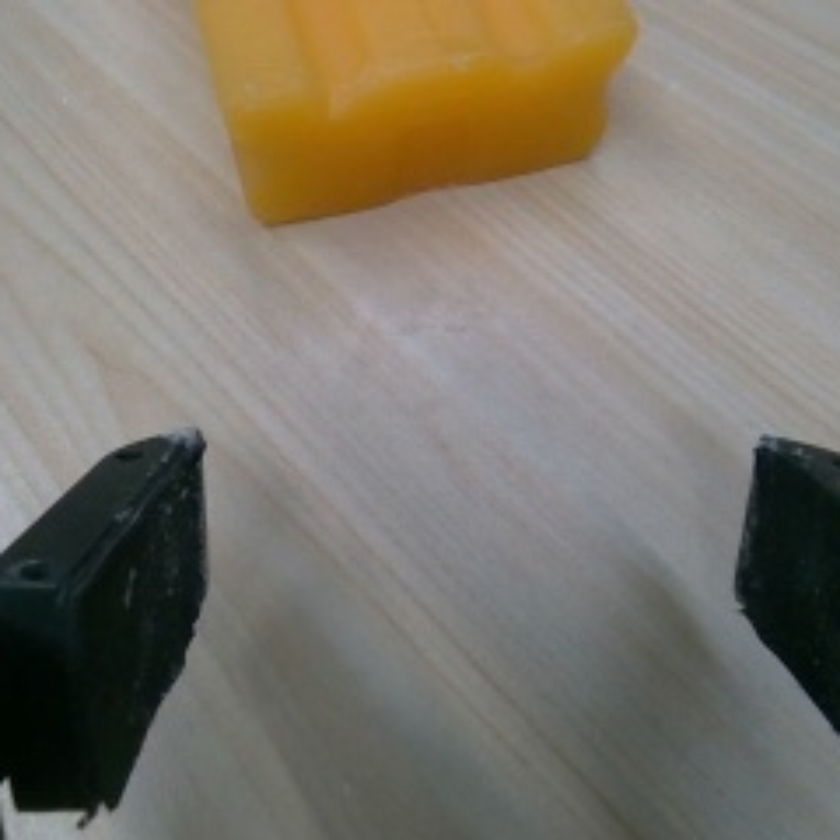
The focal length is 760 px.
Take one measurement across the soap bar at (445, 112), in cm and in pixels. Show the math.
Real size ≈ 6.9 cm
Edges: (225, 112), (603, 112)
Apparent size = 603 - 225 = 378 px
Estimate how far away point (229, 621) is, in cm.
11.7
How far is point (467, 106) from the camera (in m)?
0.13
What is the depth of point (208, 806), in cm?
10.6
